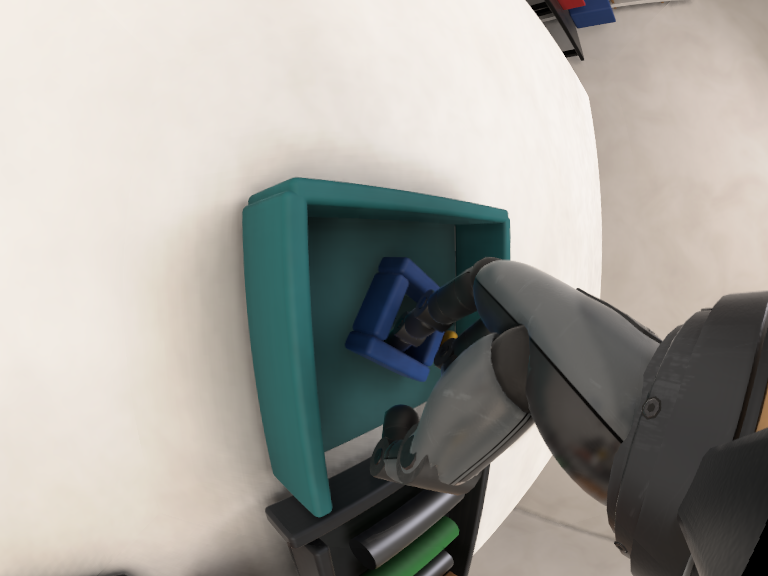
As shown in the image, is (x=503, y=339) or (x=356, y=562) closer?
(x=503, y=339)

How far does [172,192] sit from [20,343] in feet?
0.30

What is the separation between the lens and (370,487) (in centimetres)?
16.6

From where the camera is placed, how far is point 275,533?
15.8 cm

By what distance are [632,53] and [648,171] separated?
0.89 m

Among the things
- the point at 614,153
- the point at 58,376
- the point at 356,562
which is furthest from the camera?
the point at 614,153

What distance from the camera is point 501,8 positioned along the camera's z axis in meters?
0.33

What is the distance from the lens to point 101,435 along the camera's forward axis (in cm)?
9.6

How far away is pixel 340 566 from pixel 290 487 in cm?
12.3

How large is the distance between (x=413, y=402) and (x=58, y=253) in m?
0.23

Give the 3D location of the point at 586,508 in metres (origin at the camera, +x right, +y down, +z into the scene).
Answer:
(1.697, 1.847, 1.984)

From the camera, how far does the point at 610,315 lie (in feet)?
0.22

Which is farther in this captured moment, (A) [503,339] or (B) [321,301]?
(B) [321,301]

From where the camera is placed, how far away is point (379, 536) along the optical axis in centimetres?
17.8

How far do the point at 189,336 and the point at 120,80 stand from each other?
11.8cm

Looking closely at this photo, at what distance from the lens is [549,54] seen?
0.48 meters

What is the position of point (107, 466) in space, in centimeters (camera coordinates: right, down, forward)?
(-12.3, 7.9, 9.6)

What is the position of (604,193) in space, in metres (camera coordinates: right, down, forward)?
(1.481, -0.635, 1.829)

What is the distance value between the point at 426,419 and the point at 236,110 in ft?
0.50

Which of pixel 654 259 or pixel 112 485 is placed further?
pixel 654 259

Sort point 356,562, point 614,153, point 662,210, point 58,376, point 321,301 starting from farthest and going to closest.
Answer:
point 614,153, point 662,210, point 356,562, point 321,301, point 58,376

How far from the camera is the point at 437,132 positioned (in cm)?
23.6

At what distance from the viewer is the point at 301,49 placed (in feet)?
0.49
